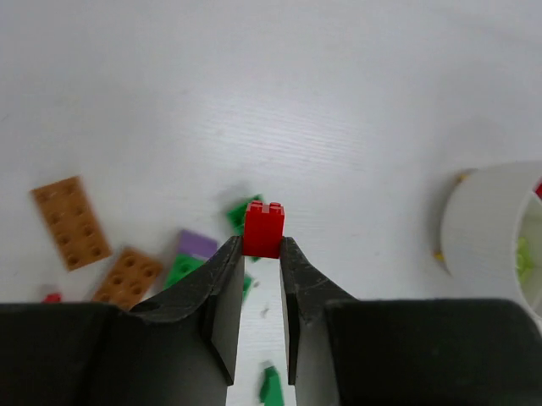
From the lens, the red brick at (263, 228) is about 14.1 cm away.
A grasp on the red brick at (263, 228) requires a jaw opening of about 1.7 cm.
